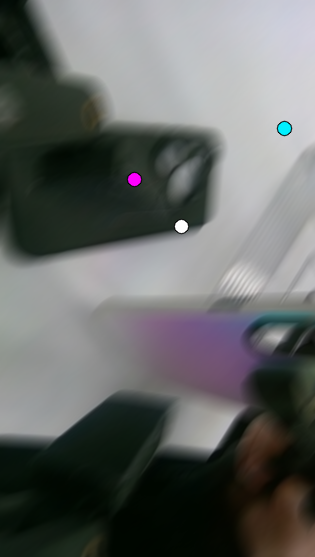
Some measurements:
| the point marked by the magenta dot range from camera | 79 mm. |
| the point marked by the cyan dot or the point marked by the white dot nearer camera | The point marked by the white dot. |
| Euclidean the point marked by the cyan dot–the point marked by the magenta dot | 282 mm. |
